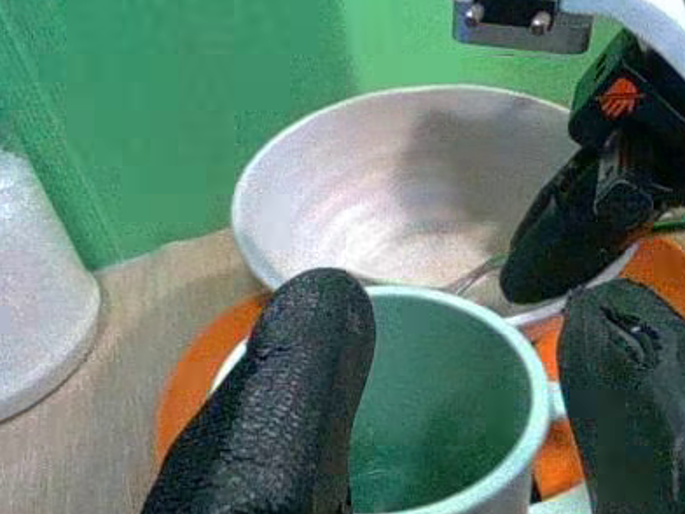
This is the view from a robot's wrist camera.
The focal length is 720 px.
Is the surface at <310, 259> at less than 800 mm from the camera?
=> yes
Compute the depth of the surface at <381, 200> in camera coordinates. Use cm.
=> around 34.1 cm
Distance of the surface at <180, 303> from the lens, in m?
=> around 0.380 m
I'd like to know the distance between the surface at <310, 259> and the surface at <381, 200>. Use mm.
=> around 48 mm
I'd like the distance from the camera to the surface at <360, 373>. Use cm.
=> around 8.7 cm
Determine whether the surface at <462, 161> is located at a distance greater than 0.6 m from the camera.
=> no
